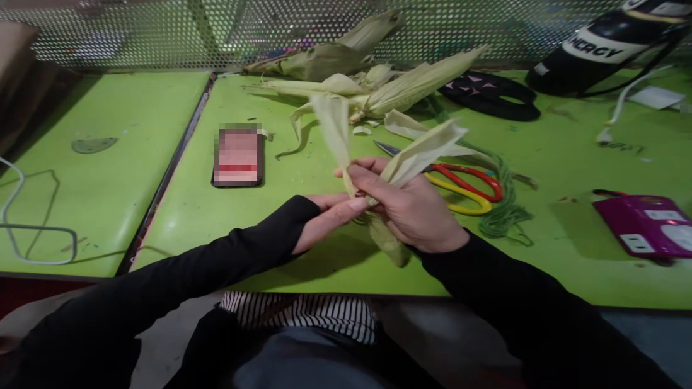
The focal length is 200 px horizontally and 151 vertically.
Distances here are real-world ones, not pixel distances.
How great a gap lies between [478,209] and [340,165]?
0.846ft

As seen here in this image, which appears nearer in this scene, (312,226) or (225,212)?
(312,226)

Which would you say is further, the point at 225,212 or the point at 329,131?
the point at 225,212

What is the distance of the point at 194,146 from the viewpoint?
0.978 ft

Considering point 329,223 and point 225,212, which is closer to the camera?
point 329,223

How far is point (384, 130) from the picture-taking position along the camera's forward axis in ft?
1.339

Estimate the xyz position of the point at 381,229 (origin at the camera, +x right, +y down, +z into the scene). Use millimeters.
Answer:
(31, 44, 215)

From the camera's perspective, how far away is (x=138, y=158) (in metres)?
0.253

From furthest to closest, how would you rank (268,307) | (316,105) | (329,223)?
1. (268,307)
2. (329,223)
3. (316,105)

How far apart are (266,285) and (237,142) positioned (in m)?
0.289

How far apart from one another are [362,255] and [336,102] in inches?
9.06

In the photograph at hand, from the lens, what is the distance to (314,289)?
0.756ft

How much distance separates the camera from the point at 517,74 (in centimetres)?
58.5

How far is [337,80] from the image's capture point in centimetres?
34.3

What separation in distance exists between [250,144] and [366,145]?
0.687ft

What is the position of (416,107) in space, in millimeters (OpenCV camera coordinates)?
(134, -234, 466)

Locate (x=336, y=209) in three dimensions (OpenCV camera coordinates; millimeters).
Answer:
(-9, 17, 175)

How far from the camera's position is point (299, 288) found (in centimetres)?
22.5

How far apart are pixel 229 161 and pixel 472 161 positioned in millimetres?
398

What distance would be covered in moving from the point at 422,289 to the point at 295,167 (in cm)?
26.4

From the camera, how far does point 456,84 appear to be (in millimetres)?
520

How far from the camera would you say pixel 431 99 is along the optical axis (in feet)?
1.473

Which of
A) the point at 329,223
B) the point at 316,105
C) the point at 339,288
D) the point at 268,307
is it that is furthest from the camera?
the point at 268,307
